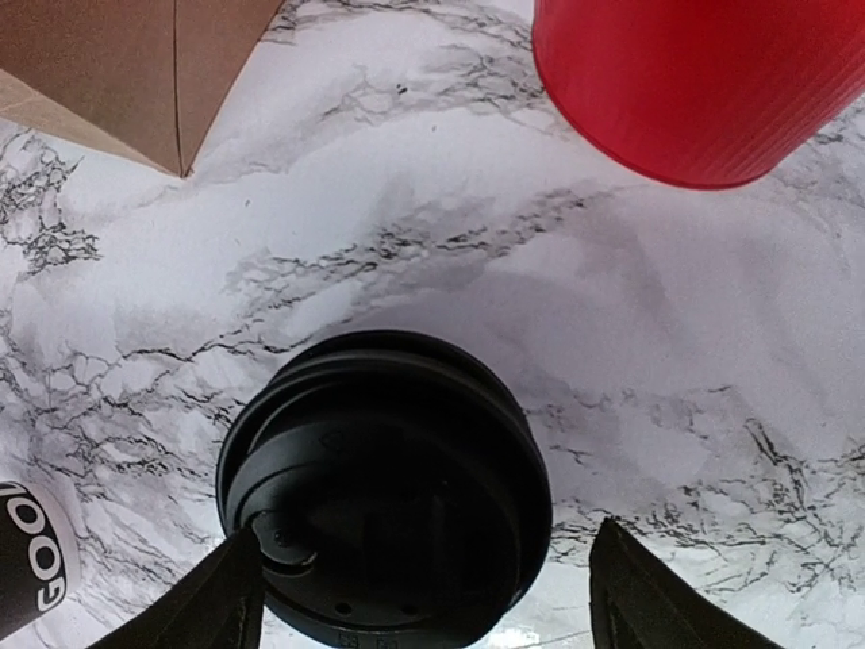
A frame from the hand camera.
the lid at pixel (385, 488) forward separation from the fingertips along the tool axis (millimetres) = 7
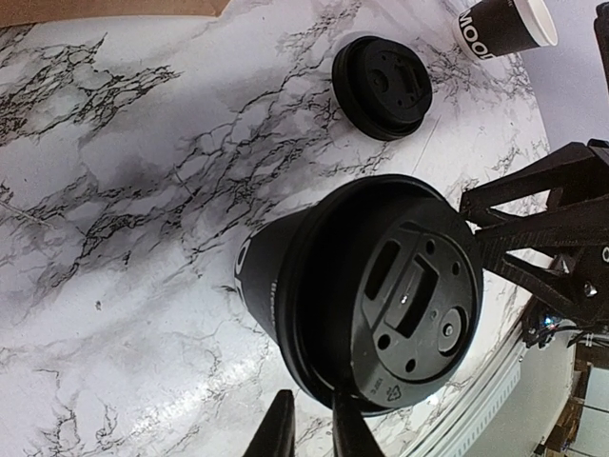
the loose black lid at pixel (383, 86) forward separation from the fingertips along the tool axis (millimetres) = 185
